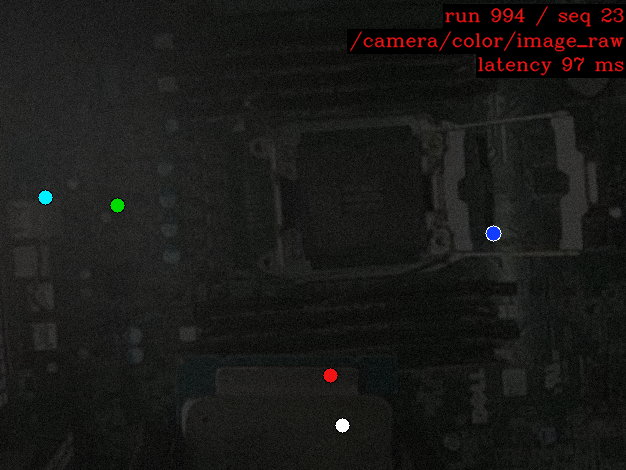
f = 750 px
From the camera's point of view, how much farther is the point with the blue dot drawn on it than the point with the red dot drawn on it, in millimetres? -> Estimated 212 mm.
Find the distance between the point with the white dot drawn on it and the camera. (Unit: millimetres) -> Estimated at 150 mm.
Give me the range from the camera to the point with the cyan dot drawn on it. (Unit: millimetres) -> The depth is 337 mm.
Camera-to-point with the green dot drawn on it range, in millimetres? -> 345 mm from the camera.
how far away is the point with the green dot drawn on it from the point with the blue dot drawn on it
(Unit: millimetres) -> approx 181 mm
